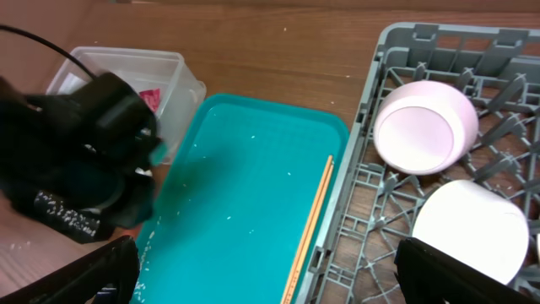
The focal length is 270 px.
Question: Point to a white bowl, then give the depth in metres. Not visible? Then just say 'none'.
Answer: (468, 228), 0.258 metres

